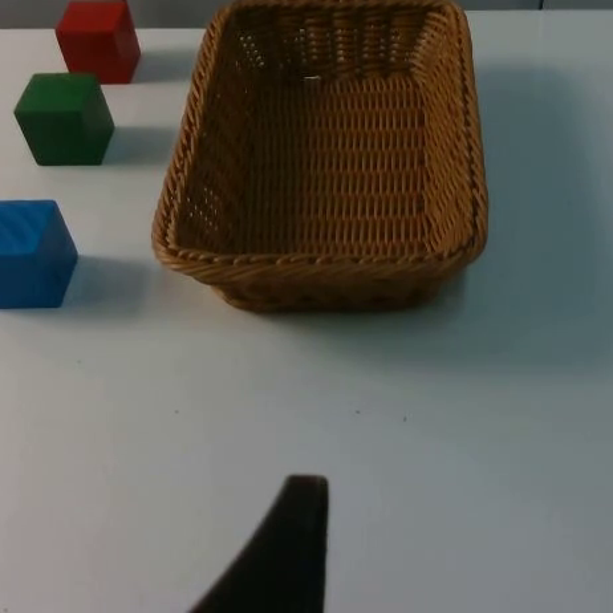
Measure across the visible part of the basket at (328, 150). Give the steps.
True span ≈ 20.1 cm
Edges: (171, 156), (483, 150)
Span in the image = √((483 − 171)² + (156 − 150)²) = 312 px
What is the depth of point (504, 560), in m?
0.406
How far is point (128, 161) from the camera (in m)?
0.630
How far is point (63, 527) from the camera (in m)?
0.428
